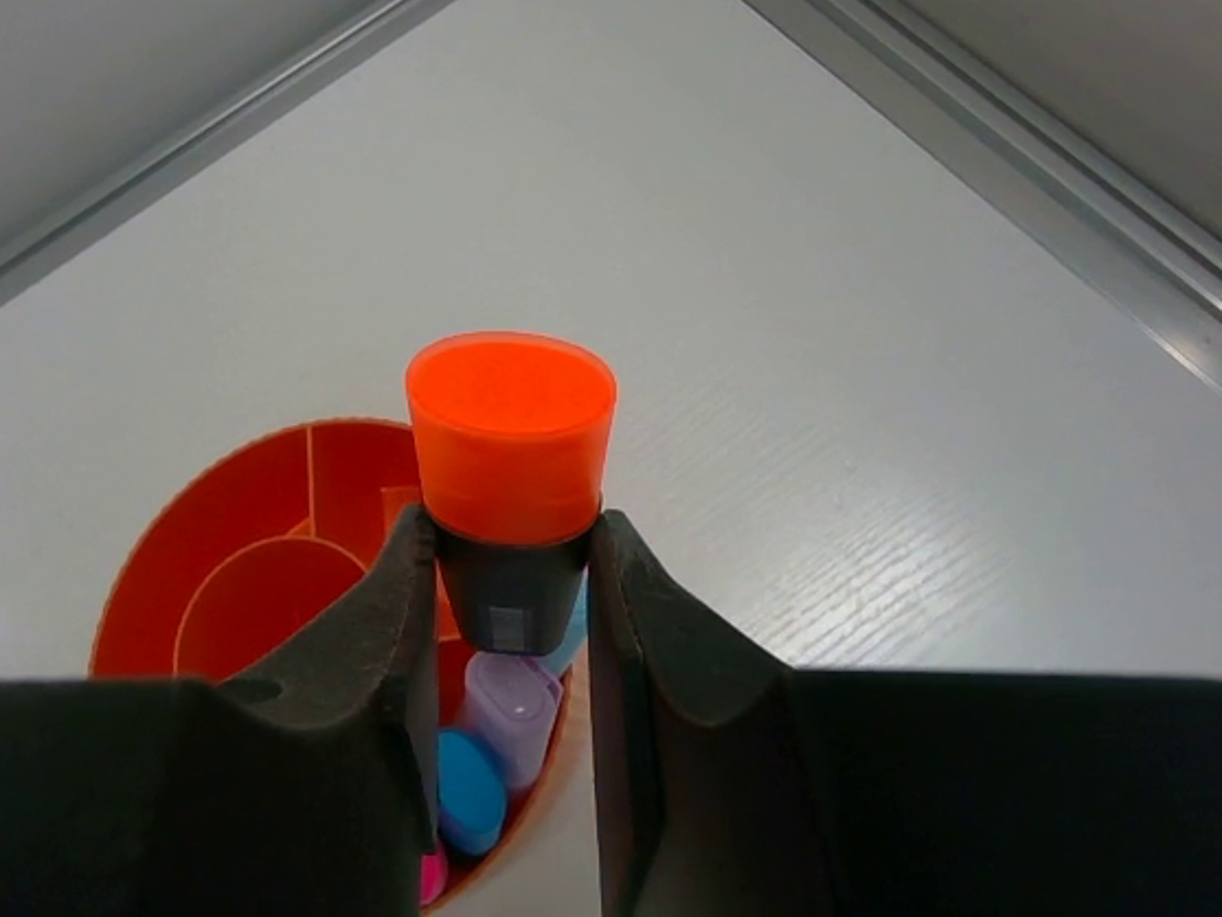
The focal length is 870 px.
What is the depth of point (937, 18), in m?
0.43
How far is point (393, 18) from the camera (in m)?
0.48
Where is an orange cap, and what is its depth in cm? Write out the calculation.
Position in the image: (512, 406)
Endpoints: (511, 332), (511, 542)
Span in pixels = 542 − 332 = 210 px
True span ≈ 3.1 cm
Depth = focal length × true span / span in pixels = 870 × 3.1 / 210 = 12.8 cm
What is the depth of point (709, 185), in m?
0.39
